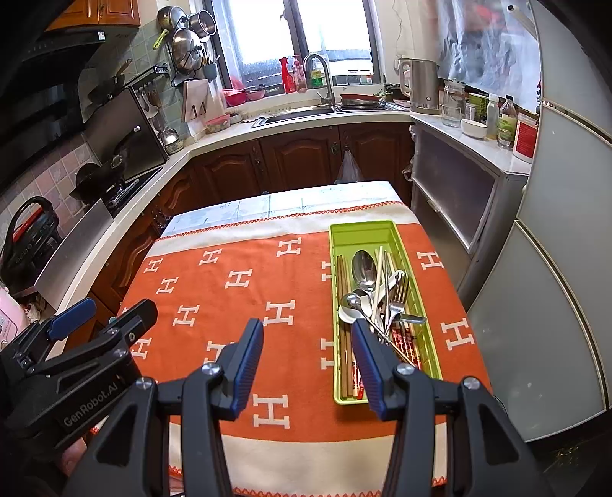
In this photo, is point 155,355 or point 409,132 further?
point 409,132

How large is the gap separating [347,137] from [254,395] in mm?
1055

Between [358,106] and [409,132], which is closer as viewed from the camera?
[409,132]

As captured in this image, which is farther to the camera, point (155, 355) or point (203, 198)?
point (203, 198)

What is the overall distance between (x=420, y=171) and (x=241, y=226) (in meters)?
0.869

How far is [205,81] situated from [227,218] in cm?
108.2

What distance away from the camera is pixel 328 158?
1.029 metres

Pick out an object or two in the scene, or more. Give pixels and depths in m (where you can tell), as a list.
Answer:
- fridge [554,267]
- green plastic tray [363,231]: 0.415 m

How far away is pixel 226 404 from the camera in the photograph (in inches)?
2.49

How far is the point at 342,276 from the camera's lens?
0.376 metres

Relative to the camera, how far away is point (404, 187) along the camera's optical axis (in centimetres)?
113.4

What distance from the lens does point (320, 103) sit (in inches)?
48.81

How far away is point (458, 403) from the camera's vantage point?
0.061 m

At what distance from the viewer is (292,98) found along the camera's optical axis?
1233 mm

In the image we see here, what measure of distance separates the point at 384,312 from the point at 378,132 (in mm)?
960

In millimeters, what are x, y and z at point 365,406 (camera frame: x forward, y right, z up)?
(234, 69, -170)

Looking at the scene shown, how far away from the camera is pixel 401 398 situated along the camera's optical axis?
6.7 cm

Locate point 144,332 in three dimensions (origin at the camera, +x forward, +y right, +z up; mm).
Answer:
(115, -101, -43)
